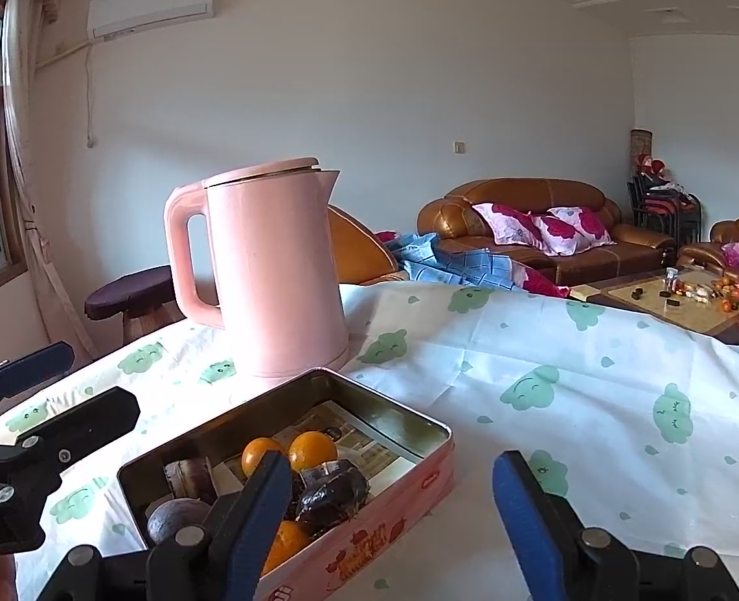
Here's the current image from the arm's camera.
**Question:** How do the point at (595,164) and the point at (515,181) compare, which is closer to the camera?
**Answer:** the point at (515,181)

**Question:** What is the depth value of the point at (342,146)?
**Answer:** approximately 2.50 meters

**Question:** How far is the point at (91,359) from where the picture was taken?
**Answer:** approximately 1.86 meters

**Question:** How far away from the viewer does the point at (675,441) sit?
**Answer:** approximately 0.25 meters

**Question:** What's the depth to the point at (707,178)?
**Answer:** approximately 2.80 meters

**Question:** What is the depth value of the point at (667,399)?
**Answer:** approximately 0.29 meters

